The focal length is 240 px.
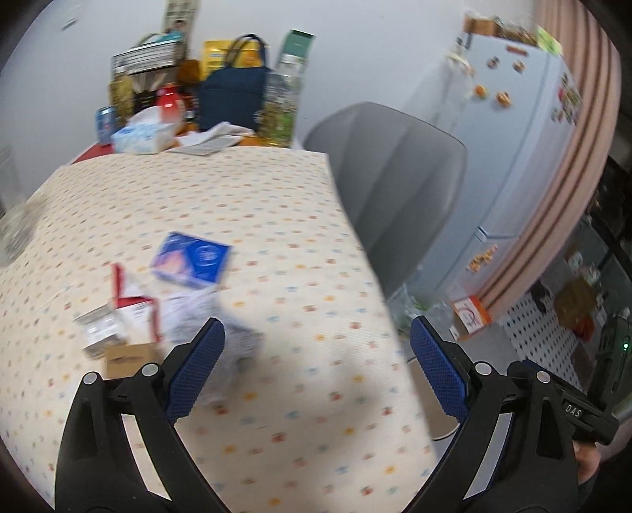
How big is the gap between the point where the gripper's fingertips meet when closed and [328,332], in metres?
0.093

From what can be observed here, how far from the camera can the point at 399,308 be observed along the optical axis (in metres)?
0.992

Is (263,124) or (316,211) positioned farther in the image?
(263,124)

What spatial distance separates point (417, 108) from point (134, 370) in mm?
1248

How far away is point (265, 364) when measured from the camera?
18.0 cm

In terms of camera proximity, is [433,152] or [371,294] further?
[433,152]

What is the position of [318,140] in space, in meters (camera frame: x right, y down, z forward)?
(0.008, -0.333, 0.669)

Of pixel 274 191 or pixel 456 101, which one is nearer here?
pixel 274 191

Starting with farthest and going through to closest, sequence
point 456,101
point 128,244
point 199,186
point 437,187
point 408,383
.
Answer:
point 456,101, point 437,187, point 199,186, point 128,244, point 408,383

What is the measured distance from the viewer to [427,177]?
513 millimetres

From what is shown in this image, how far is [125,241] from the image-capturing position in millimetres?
231

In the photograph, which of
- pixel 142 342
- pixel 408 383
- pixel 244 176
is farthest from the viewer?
pixel 244 176

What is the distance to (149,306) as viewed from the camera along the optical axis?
0.605 ft

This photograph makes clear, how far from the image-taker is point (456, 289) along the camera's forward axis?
3.524 ft

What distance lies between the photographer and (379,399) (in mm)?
173

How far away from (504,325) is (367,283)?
5.450ft

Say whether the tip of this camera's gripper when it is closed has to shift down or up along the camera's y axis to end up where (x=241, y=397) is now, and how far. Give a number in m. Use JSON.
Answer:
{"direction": "down", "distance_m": 0.074}

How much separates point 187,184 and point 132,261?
180 millimetres

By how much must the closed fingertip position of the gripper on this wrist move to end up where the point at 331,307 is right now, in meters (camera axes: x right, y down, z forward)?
(0.016, 0.019, 0.106)

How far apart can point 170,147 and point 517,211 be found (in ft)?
4.166

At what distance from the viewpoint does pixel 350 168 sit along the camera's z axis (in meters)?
0.673

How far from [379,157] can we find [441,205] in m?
0.253

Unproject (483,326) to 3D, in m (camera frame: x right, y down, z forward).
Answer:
(0.964, 0.427, 1.109)

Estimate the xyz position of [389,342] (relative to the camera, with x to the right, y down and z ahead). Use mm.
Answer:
(72, 88, 219)

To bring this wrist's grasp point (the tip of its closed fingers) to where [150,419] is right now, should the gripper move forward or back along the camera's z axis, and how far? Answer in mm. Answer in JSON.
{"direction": "back", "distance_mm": 89}

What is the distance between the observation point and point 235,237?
0.281 metres

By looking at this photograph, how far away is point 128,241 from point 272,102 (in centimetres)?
42.4
